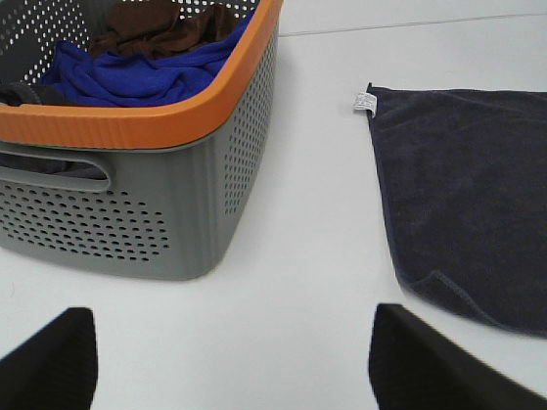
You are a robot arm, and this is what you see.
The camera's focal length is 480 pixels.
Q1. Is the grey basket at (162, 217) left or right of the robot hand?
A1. Confirmed: left.

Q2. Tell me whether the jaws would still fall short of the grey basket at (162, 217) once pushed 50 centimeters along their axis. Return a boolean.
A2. False

